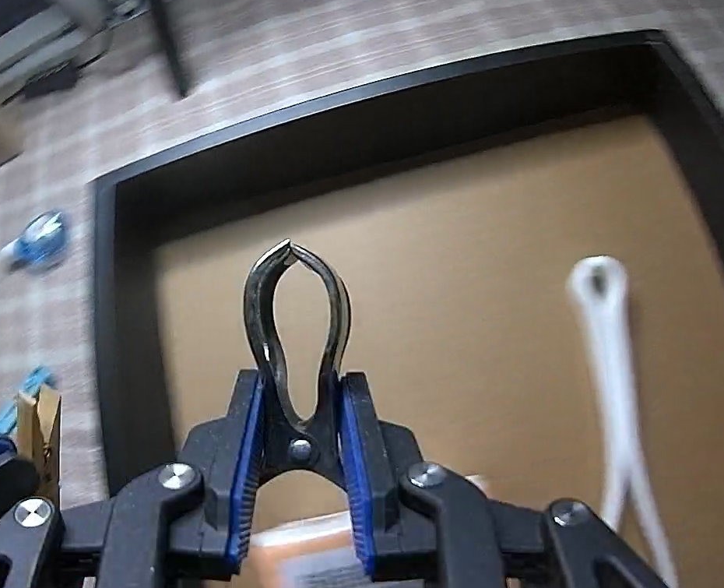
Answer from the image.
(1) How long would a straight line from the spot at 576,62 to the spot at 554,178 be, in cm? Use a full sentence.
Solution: As the crow flies, the spot at 576,62 to the spot at 554,178 is 6 cm.
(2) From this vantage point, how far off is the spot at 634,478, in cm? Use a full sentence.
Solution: In this image, the depth of the spot at 634,478 is roughly 18 cm.
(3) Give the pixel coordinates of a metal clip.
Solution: 296,318
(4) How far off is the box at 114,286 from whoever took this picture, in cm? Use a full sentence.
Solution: The z-distance from the camera to the box at 114,286 is 20 cm.
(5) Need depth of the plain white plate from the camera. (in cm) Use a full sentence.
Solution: I can't spot any plain white plate.
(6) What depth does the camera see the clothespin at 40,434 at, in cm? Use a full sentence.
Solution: Seen from the camera, the clothespin at 40,434 lies at a depth of 13 cm.
